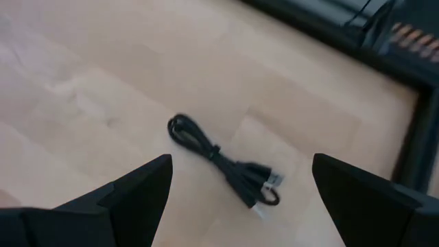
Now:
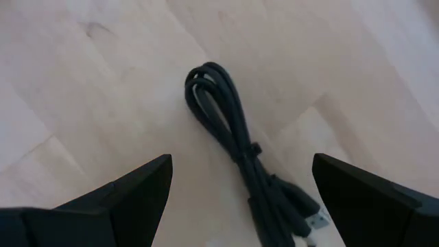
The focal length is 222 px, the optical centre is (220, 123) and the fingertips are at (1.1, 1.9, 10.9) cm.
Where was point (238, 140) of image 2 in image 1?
[206, 147]
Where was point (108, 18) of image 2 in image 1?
[116, 114]
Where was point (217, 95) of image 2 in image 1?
[186, 128]
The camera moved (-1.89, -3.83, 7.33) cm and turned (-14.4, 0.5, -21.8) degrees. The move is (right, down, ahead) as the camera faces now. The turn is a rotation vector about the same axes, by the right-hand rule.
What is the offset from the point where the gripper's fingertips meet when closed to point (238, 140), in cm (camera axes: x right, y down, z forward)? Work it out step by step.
In image 1: (206, 147)
Lens distortion: small
With the camera's turn undone = (206, 147) rotated by (14.4, -0.5, 21.8) degrees = (207, 85)
Parallax in y = 85 - 140 = -55 px
Pixels from centre = 85 - 123 = -38 px
Depth = (focal length * move down - pixels from centre * move ahead) / parallax = (222 * (-3.83) - (-38) * 7.33) / (-55) = (-850.26 - (-278.54)) / (-55) = -571.72 / (-55) = 10.4 cm
Right of the camera = (x - centre x) * depth / focal length = (238 - 220) * 10.4 / 222 = 0.8 cm
Down from the camera = (y - centre y) * depth / focal length = (140 - 123) * 10.4 / 222 = 0.8 cm
Offset = (right, down, depth) - fingertips = (0.8, 0.8, 10.4) - (1.1, 1.9, 10.9) = (-0.3, -1.1, -0.5) cm
If I closed now, would that point be between the fingertips? maybe
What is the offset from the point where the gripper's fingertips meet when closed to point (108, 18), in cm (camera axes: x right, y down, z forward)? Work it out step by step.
In image 1: (116, 114)
Lens distortion: small
With the camera's turn undone = (116, 114) rotated by (14.4, -0.5, 21.8) degrees = (129, 15)
Parallax in x = 129 - 108 = 21 px
Pixels from centre = 129 - 220 = -91 px
Depth = (focal length * move right - pixels from centre * move ahead) / parallax = (222 * (-1.89) - (-91) * 7.33) / 21 = (-419.58 - (-667.03)) / 21 = 247.45 / 21 = 11.8 cm
Right of the camera = (x - centre x) * depth / focal length = (108 - 220) * 11.8 / 222 = -6.0 cm
Down from the camera = (y - centre y) * depth / focal length = (18 - 123) * 11.8 / 222 = -5.6 cm
Offset = (right, down, depth) - fingertips = (-6.0, -5.6, 11.8) - (1.1, 1.9, 10.9) = (-7.1, -7.5, 0.9) cm
If I closed now, would that point be between the fingertips? no
